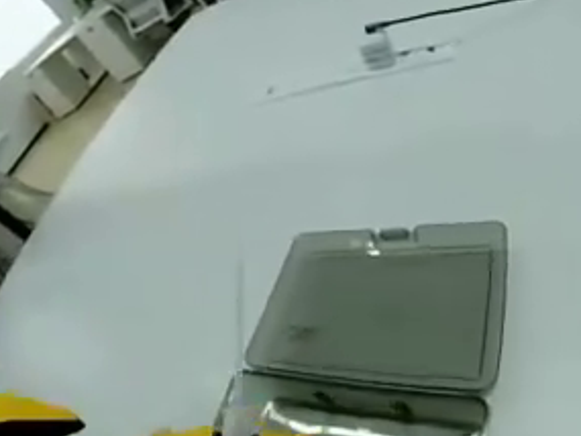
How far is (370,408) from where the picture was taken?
0.253 m

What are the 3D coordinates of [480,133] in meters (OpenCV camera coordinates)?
(0.175, -0.078, 0.363)

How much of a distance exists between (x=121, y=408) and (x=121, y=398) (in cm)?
1.1

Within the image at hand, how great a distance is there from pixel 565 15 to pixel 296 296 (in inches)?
18.11

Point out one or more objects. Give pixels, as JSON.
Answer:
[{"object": "thin clear plastic divider", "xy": [239, 355]}]

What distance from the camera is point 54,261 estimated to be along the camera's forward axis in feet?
2.005

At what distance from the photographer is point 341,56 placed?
56.8 centimetres

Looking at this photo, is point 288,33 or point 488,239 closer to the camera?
point 488,239

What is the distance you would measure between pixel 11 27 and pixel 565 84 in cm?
578.5

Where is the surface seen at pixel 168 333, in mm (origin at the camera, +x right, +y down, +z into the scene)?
(-116, 111, 391)

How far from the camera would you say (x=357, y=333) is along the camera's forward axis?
10.71 inches

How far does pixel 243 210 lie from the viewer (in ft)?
1.493

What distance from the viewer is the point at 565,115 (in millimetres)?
325

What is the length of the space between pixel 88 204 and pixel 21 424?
0.580 metres

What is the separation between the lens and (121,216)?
58.4 cm

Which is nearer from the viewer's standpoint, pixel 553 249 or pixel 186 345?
pixel 553 249

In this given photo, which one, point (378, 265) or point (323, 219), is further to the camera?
point (323, 219)

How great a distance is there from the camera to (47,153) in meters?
3.938
